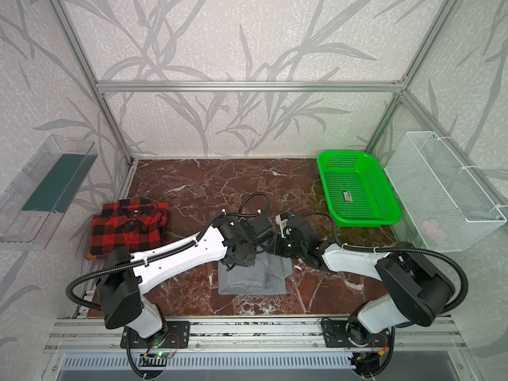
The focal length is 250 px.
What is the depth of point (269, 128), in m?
1.167
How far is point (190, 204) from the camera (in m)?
1.074
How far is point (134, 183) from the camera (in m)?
1.161
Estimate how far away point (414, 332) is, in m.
0.767
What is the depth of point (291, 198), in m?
1.094
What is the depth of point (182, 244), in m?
0.480
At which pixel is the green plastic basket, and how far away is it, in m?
(358, 194), 1.109 m
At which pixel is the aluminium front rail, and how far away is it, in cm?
(63, 334), 76.9 cm
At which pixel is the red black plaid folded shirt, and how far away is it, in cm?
(123, 222), 90.9 cm
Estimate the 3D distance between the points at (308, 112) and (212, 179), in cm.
53.3
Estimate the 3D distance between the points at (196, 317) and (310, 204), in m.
0.629
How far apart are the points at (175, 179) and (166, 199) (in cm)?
11.9
